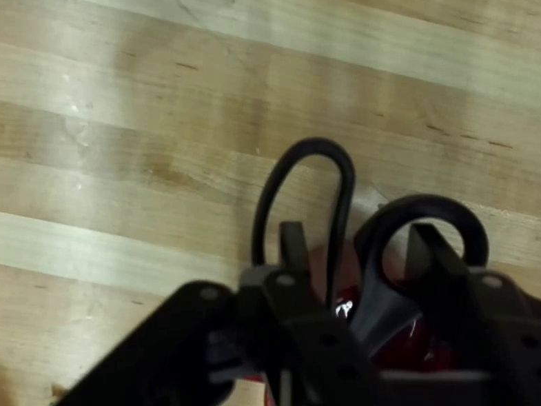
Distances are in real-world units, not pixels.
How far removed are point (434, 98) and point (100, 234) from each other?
175 mm

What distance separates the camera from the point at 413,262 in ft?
0.554

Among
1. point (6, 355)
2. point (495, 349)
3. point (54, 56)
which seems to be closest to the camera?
point (495, 349)

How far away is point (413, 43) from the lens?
0.781ft

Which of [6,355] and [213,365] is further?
[6,355]

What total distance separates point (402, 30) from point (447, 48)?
2.3 centimetres

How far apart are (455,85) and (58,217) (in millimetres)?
202

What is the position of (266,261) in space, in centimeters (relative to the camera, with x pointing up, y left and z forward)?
(-2.9, 0.2, 25.3)

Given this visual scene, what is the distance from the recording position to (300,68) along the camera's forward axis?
23.8 cm

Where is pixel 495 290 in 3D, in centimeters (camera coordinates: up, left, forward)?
(-2.1, -5.4, 12.2)

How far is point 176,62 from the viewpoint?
0.771ft

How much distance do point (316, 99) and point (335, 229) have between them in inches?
2.49

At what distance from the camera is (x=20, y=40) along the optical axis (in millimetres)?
231

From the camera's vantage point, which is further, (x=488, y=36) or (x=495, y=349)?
(x=488, y=36)

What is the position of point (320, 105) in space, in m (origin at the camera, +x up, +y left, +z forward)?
(0.047, -0.024, 0.241)

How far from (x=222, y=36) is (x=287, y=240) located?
4.93 inches

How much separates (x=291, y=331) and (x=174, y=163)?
6.31 inches

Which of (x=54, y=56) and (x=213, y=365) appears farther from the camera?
(x=54, y=56)

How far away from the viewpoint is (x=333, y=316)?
0.103 meters

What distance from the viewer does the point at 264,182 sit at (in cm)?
24.6

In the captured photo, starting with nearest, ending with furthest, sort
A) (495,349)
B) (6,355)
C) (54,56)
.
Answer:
(495,349)
(54,56)
(6,355)

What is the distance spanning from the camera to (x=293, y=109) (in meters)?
0.241

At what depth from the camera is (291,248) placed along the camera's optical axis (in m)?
0.144
